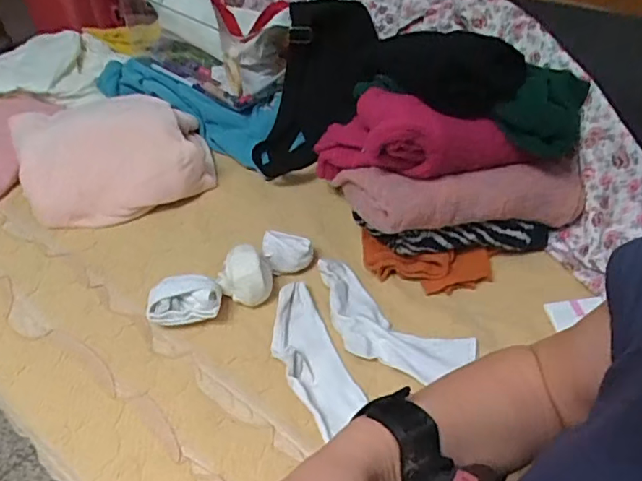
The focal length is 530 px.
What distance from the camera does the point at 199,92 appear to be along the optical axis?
990mm

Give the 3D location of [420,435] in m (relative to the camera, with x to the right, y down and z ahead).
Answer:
(0.060, 0.117, 0.317)

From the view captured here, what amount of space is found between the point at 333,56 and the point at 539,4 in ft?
1.078

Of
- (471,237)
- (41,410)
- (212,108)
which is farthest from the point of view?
(212,108)

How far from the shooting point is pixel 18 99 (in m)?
1.063

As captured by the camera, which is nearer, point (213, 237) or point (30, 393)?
point (30, 393)

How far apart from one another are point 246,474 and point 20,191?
62.3 centimetres

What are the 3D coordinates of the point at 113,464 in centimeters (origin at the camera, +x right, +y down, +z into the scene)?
(-23.0, 24.9, 58.5)

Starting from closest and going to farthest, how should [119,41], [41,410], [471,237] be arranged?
[41,410], [471,237], [119,41]

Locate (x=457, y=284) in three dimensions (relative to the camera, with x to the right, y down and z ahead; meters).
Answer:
(0.190, 0.061, 0.734)

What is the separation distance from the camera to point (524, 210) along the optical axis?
70.9cm

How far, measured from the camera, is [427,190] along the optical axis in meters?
0.666

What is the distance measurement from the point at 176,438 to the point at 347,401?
0.199m

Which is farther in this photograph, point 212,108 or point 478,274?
point 212,108

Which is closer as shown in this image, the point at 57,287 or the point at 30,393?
the point at 30,393

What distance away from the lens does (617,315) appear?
305 mm

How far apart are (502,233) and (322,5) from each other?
0.476 m

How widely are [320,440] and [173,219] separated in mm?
446

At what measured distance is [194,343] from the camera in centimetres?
68.8

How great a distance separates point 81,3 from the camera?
1553 millimetres

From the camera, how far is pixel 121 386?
642mm

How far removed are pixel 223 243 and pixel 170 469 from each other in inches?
14.94

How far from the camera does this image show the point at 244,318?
2.372 ft
